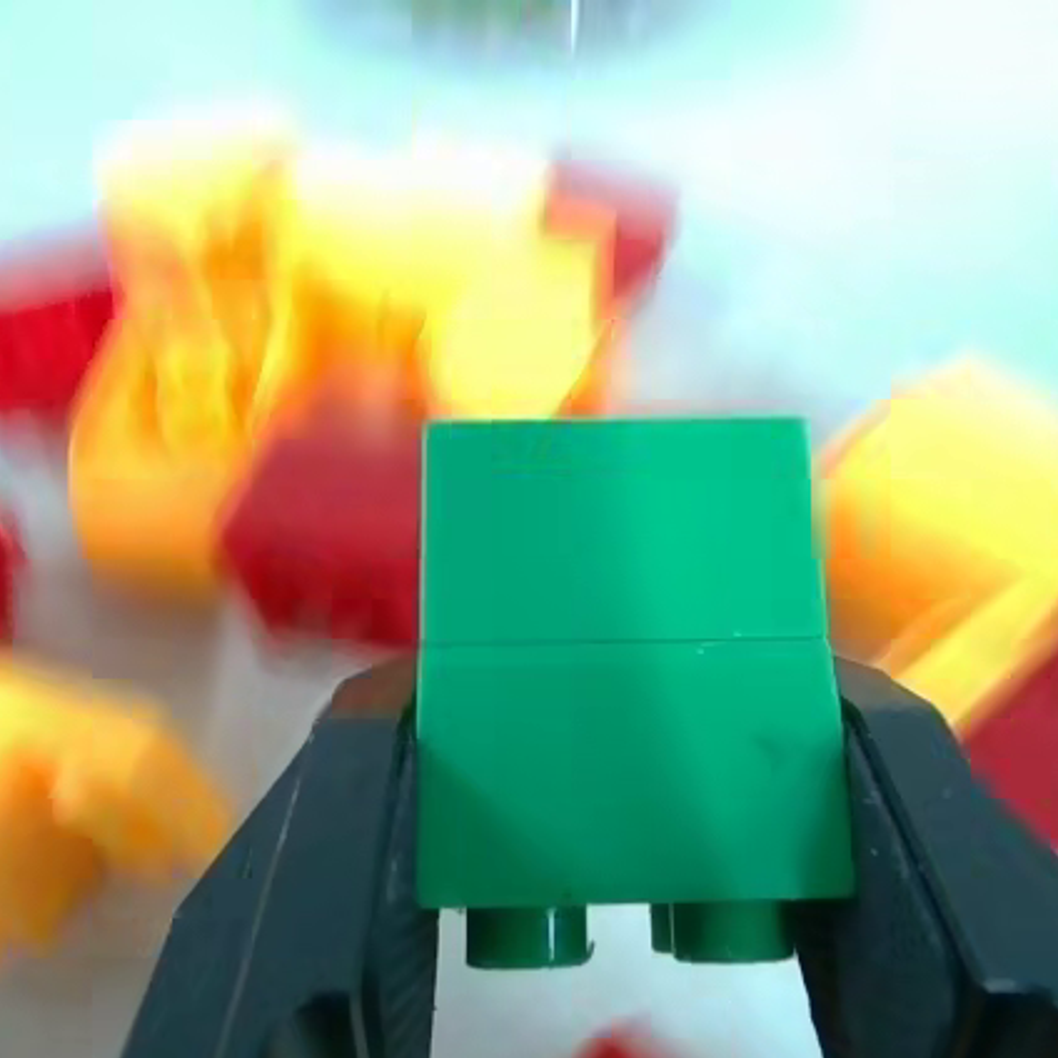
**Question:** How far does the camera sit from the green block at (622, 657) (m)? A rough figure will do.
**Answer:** 0.08m

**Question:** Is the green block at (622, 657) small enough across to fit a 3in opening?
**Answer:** Yes

